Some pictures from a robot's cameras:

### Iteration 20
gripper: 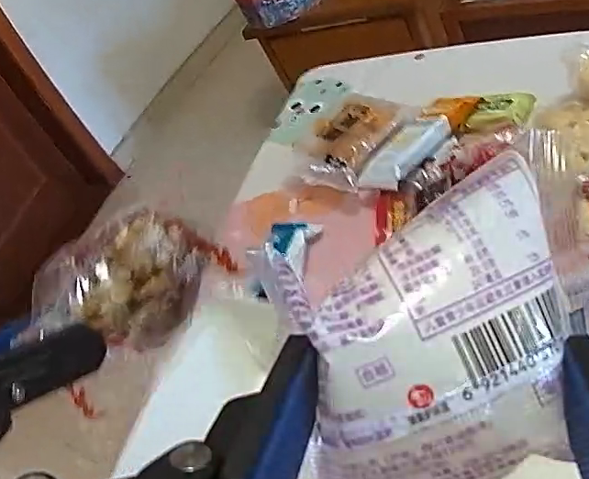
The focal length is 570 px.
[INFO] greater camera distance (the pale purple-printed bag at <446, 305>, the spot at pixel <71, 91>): the spot at pixel <71, 91>
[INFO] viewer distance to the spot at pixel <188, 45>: 2.6 m

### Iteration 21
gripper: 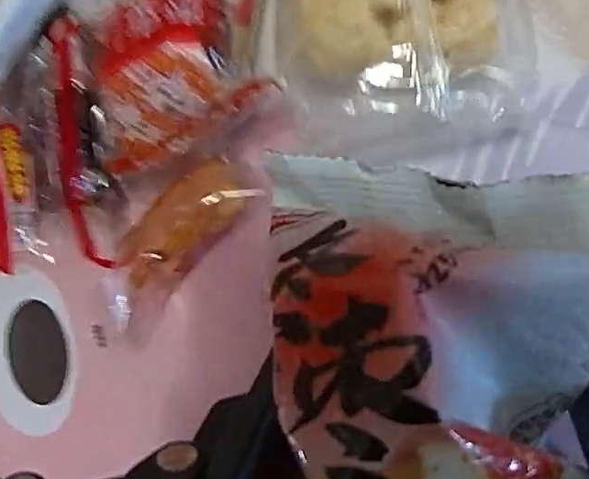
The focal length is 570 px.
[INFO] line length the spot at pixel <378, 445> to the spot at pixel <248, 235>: 0.1 m

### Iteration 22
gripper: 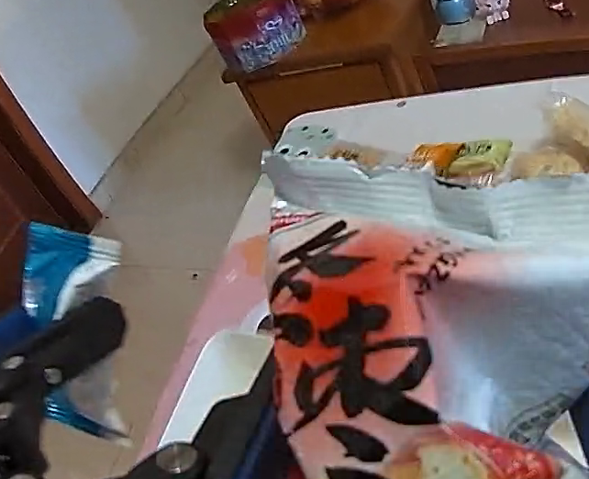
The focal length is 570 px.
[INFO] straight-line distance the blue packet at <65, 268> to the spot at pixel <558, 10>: 1.4 m
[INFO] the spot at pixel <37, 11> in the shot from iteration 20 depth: 1.9 m
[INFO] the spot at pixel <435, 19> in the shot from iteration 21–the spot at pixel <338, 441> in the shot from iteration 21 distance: 0.1 m
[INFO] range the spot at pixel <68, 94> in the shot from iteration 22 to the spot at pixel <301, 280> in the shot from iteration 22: 2.4 m
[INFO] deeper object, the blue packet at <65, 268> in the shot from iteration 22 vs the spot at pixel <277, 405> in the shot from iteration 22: the blue packet at <65, 268> in the shot from iteration 22
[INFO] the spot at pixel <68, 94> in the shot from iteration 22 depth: 2.2 m
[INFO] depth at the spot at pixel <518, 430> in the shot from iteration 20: 0.1 m
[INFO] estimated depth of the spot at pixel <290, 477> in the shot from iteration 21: 0.1 m
